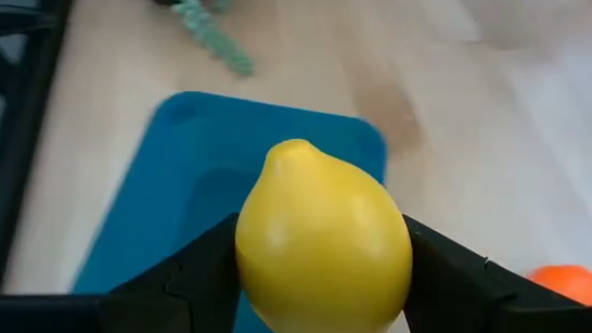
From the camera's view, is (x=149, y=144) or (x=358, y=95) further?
(x=358, y=95)

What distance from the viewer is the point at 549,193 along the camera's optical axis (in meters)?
0.25

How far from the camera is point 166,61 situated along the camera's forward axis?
0.989 feet

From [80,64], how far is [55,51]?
2.3cm

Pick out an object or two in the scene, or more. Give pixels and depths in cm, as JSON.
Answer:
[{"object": "lemon", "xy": [323, 263], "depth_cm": 7.0}]

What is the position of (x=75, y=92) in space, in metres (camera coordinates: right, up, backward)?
(-0.179, 0.060, -0.278)

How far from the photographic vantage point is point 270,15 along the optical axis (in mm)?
339

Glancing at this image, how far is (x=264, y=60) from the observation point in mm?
308

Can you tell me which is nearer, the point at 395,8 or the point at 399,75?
the point at 399,75

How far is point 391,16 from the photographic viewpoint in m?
0.35

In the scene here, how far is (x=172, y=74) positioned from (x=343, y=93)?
0.14 meters

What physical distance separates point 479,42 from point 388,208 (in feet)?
1.05

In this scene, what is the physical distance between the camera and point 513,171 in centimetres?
26.0

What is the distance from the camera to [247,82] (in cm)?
29.3

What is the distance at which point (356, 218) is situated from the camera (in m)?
0.07

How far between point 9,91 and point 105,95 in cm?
6.5

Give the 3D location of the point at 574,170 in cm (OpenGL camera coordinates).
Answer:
(20.6, -0.3, -26.3)
